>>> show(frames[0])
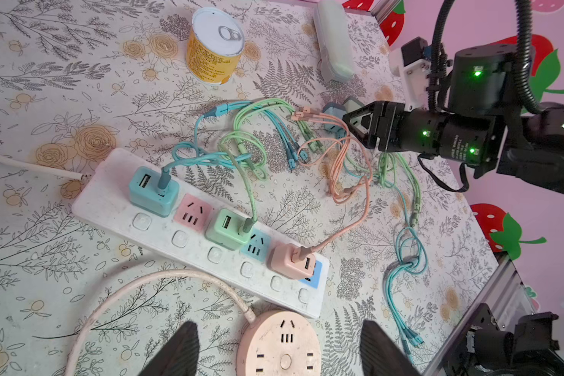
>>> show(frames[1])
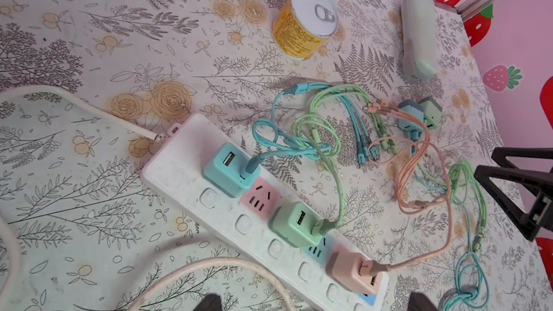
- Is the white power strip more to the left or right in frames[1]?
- Left.
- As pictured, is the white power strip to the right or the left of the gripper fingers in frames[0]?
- Left.
